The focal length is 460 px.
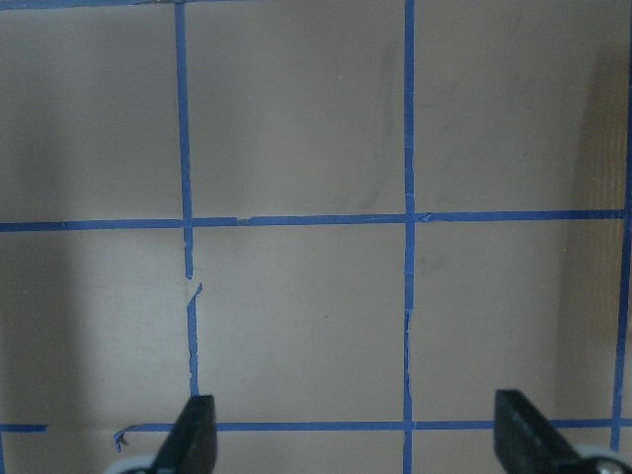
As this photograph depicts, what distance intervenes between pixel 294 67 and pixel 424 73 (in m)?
0.14

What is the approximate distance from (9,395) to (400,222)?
49.4 cm

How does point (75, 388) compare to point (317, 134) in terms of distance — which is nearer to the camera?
point (317, 134)

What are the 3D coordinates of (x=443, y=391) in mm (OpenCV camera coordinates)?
(144, 174, 521)

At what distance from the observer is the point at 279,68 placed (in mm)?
485

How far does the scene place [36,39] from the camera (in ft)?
1.60

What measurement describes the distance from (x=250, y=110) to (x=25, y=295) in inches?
13.02

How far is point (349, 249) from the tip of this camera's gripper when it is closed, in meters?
0.35

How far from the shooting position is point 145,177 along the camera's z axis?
501mm

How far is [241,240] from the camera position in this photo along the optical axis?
50.6 centimetres

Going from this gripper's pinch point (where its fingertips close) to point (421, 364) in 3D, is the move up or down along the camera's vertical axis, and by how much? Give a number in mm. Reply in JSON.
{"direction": "down", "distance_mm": 85}

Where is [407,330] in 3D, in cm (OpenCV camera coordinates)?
(10.1, 10.3, 51.4)

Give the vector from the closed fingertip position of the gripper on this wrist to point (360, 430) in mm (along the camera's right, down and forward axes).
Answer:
(38, 163, 367)

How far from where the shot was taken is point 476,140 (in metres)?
0.49

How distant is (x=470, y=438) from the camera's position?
20.71 inches

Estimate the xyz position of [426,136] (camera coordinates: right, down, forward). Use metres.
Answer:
(0.116, -0.109, 0.490)

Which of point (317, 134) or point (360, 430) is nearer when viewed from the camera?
point (317, 134)

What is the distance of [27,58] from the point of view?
49.0 cm

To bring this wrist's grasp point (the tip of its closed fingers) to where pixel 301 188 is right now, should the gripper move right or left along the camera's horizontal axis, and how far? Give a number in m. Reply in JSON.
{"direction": "left", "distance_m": 0.029}

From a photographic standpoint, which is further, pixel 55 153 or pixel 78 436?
pixel 78 436

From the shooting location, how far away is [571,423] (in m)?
0.52

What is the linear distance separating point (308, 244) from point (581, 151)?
0.31 meters

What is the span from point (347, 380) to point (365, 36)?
37.7 centimetres

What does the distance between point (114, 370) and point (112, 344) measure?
3.2 cm

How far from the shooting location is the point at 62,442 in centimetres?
53.7
